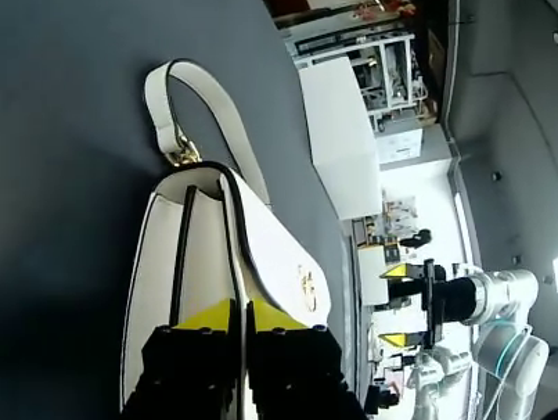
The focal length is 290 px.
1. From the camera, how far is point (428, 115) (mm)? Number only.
4219
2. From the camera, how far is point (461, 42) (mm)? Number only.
3082
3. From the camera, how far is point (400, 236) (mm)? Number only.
5136
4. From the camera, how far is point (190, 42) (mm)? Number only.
219
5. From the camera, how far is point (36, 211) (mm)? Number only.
85
